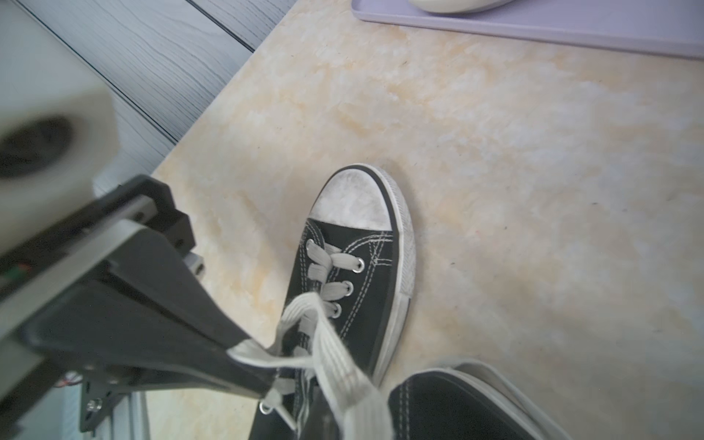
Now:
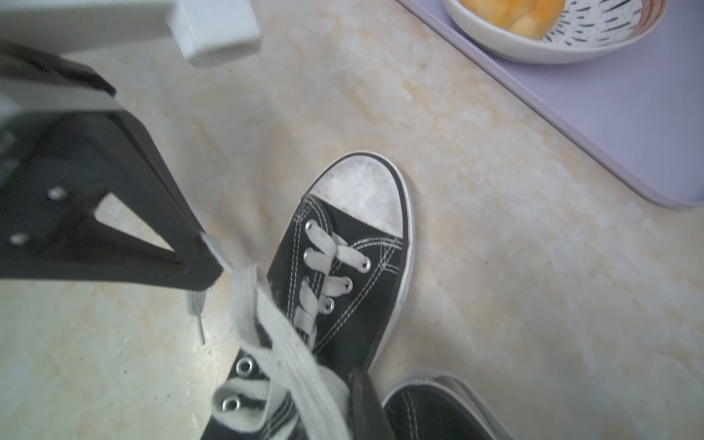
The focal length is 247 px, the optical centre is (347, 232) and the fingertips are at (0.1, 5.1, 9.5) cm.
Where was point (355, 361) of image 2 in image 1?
[362, 358]
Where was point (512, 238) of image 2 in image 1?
[534, 191]
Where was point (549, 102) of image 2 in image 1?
[548, 25]
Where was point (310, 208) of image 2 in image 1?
[307, 230]
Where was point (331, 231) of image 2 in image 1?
[324, 244]
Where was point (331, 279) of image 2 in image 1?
[332, 286]
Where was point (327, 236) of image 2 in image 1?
[320, 249]
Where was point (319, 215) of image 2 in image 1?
[313, 233]
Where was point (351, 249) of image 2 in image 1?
[344, 254]
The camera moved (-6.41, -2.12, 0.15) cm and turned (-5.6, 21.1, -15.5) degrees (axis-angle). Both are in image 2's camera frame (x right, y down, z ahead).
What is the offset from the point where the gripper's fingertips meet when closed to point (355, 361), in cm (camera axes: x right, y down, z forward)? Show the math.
Same point in image 1: (362, 358)
Lens distortion: small
With the camera's turn undone = (362, 358) rotated by (5.6, -21.1, 15.5) degrees = (238, 324)
Disparity in x = 238 − 355 = -117 px
Pixels from centre = 238 − 347 = -109 px
Depth = (focal length × move right − pixels from centre × move ahead) ÷ disparity = (247 × (-6.41) − (-109) × 0.15) ÷ (-117) = (-1583.27 − (-16.35)) ÷ (-117) = -1566.92 ÷ (-117) = 13.4 cm
Right of the camera ≈ 0.4 cm
Down from the camera ≈ 6.5 cm
Offset = (right, down, depth) − fingertips = (0.4, 6.5, 13.4) − (0.1, 5.1, 9.5) = (0.3, 1.4, 3.9) cm
Between the fingers? no
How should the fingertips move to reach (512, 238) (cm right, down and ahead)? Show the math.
Same point in image 1: (534, 191)
Lens distortion: small
With the camera's turn undone = (534, 191) rotated by (5.6, -21.1, 15.5) degrees = (426, 208)
Disparity in x = 426 − 512 = -86 px
Pixels from centre = 426 − 347 = 79 px
Depth = (focal length × move right − pixels from centre × move ahead) ÷ disparity = (247 × (-6.41) − 79 × 0.15) ÷ (-86) = (-1583.27 − 11.85) ÷ (-86) = -1595.12 ÷ (-86) = 18.5 cm
Right of the camera = (x − centre x) × depth ÷ focal length = (512 − 347) × 18.5 ÷ 247 = 12.4 cm
Down from the camera = (y − centre y) × depth ÷ focal length = (238 − 232) × 18.5 ÷ 247 = 0.4 cm
Offset = (right, down, depth) − fingertips = (12.4, 0.4, 18.5) − (0.1, 5.1, 9.5) = (12.3, -4.7, 9.0) cm
Between the fingers? no
